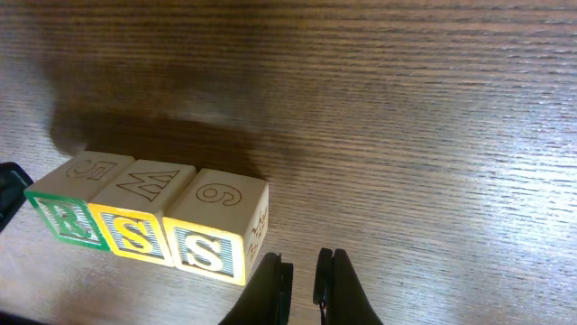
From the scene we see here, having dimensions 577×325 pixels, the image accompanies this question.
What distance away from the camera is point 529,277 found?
11.6 cm

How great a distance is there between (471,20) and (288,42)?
0.162ft

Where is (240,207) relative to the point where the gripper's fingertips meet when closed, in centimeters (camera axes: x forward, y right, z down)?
(1.3, -1.7, -1.8)

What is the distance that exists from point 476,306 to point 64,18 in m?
0.205

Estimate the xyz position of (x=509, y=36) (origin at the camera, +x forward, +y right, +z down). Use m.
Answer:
(0.075, 0.058, -0.032)

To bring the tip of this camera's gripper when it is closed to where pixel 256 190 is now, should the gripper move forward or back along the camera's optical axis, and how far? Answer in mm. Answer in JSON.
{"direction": "forward", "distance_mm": 21}

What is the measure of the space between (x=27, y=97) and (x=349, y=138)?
14.1 cm

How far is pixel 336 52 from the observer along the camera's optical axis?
87mm

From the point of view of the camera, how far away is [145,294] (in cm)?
20.9

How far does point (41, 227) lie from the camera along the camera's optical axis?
0.191 meters

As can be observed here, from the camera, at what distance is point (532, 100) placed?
8.2 cm

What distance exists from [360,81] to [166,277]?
17.1 cm

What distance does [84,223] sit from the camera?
0.117m

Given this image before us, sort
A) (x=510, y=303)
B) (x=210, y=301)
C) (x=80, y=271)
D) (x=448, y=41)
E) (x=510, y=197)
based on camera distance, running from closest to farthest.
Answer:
(x=448, y=41) → (x=510, y=197) → (x=510, y=303) → (x=210, y=301) → (x=80, y=271)

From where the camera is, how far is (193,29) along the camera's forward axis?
94mm

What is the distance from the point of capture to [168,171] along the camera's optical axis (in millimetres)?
122

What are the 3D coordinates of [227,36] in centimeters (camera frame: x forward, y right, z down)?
(9.2, -1.8, -4.0)

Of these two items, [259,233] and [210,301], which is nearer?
[259,233]

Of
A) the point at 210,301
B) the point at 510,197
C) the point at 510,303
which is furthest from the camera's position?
the point at 210,301

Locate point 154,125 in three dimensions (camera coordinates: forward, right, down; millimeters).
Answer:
(119, -54, -15)

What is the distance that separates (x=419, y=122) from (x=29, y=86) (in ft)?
0.516

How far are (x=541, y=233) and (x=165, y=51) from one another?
0.485ft

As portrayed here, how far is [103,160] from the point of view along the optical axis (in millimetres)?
130

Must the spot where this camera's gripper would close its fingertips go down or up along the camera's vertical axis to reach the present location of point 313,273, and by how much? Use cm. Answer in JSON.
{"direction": "down", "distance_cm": 2.1}

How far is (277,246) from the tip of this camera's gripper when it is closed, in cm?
4.9
